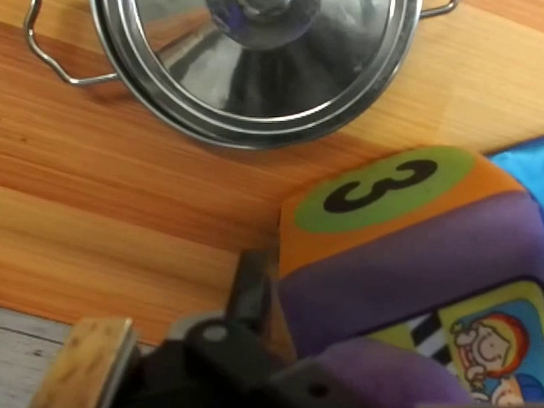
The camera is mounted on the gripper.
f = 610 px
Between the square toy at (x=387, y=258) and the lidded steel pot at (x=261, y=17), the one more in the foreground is the square toy.
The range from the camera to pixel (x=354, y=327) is 16.6 cm.
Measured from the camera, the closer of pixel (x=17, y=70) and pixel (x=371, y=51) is pixel (x=371, y=51).
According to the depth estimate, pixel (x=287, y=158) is 24.9 cm from the camera.
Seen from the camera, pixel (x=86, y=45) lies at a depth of 23.8 cm.
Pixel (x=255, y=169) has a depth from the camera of 25.1 cm.
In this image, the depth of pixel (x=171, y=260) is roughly 26.3 cm.
